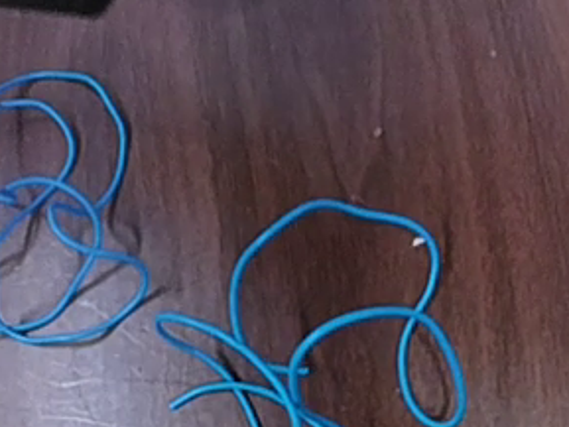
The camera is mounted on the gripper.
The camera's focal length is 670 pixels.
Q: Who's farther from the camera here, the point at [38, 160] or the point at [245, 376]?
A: the point at [38, 160]
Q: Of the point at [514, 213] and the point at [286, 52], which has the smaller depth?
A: the point at [514, 213]
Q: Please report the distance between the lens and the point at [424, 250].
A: about 7.8 inches
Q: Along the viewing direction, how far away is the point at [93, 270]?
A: about 8.3 inches
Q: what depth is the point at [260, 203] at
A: about 8.3 inches
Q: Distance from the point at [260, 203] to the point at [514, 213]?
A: about 3.1 inches
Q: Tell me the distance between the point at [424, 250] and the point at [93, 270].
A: about 4.1 inches
